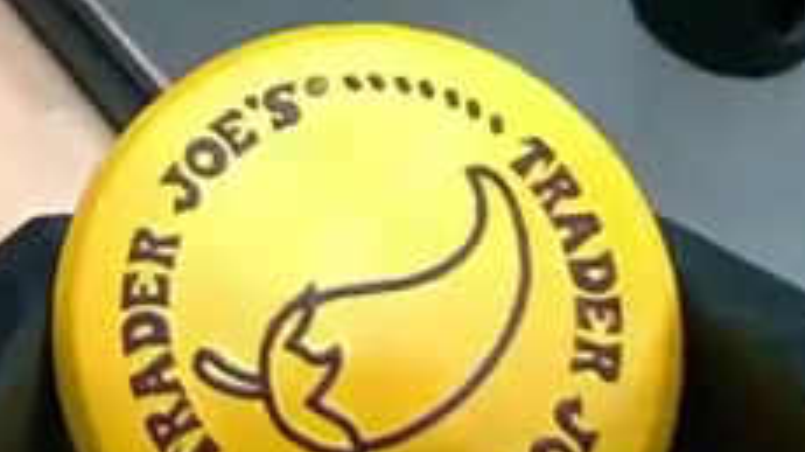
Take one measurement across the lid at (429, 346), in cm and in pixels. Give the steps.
Physical size ≈ 4.5 cm
Edge pixels: (54, 346), (677, 346)
Size in the image = 677 - 54 = 623 px
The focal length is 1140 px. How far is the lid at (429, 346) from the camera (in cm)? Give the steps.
Distance from the camera = focal length * physical size / size in the image = 1140 * 4.5 / 623 = 8.2 cm
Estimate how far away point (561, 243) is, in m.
0.08
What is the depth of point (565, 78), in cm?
153.7
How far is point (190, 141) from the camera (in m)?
0.09
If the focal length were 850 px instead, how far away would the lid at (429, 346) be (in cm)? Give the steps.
Distance from the camera = focal length * physical size / size in the image = 850 * 4.5 / 623 = 6.1 cm
